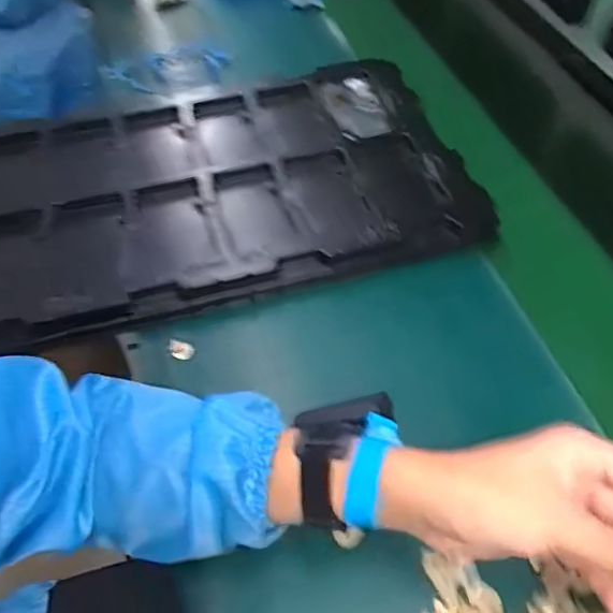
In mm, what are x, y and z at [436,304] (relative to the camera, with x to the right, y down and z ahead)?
(129, -2, 596)

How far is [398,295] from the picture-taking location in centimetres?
59.5

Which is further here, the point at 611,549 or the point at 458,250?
the point at 458,250

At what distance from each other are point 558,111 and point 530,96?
4.5 cm

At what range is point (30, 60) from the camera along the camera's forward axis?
92.2 centimetres

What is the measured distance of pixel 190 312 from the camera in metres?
0.562

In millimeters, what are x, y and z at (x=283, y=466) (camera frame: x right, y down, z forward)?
(-13, 98, 370)

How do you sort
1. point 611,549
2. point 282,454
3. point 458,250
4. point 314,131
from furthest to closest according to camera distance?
point 314,131 → point 458,250 → point 282,454 → point 611,549

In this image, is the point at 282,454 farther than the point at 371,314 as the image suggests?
No

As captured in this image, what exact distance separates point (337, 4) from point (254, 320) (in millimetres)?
568

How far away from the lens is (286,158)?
2.147 feet

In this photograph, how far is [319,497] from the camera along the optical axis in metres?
0.366

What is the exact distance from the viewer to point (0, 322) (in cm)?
51.7

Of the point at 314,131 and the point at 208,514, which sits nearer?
the point at 208,514

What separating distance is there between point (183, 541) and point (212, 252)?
10.43 inches

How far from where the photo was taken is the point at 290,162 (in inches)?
25.58

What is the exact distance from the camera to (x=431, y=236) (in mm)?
577

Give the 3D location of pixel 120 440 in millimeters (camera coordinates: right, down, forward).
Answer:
(-117, 85, 387)

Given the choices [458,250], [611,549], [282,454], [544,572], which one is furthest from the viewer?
[458,250]

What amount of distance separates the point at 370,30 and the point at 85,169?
51.1 cm

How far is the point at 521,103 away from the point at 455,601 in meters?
0.715

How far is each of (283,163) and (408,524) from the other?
0.415 m

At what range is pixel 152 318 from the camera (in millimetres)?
550
